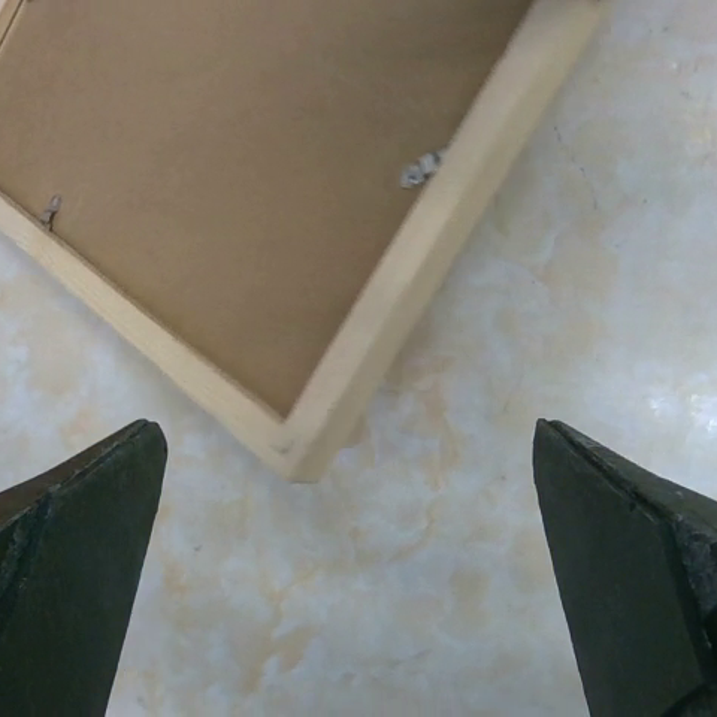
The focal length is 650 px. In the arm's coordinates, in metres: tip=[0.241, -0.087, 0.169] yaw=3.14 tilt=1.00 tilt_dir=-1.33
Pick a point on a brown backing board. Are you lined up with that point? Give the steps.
Brown backing board: at (218, 120)
Going straight down, the gripper lands at: (471, 428)
Offset right in the picture ≈ -0.112 m
Offset up in the picture ≈ 0.148 m
Picture right, in the arm's axes = (cos(yaw), sin(yaw)) = (cos(3.14), sin(3.14)) = (-1.000, 0.002)
Picture up, in the arm's axes = (-sin(yaw), cos(yaw)) = (-0.002, -1.000)
Move = offset right * picture right + offset up * picture up = -0.112 * (-1.000, 0.002) + 0.148 * (-0.002, -1.000) = (0.112, -0.148) m
New position = tip + move = (0.241, -0.087) + (0.112, -0.148) = (0.353, -0.235) m
Distance to move = sqrt(0.112^2 + (-0.148)^2) = 0.186 m
Lined up (within 0.02 m)? 0.186 >= 0.02, so no
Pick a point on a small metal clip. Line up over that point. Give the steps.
Small metal clip: at (56, 202)
Going straight down, the gripper lands at: (471, 428)
Offset right in the picture ≈ -0.220 m
Offset up in the picture ≈ 0.123 m
Picture right, in the arm's axes = (cos(yaw), sin(yaw)) = (cos(3.14), sin(3.14)) = (-1.000, 0.002)
Picture up, in the arm's axes = (-sin(yaw), cos(yaw)) = (-0.002, -1.000)
Move = offset right * picture right + offset up * picture up = -0.220 * (-1.000, 0.002) + 0.123 * (-0.002, -1.000) = (0.220, -0.123) m
New position = tip + move = (0.241, -0.087) + (0.220, -0.123) = (0.461, -0.210) m
Distance to move = sqrt(0.220^2 + (-0.123)^2) = 0.252 m
Lined up to begin with (within 0.02 m)? 0.252 >= 0.02, so no
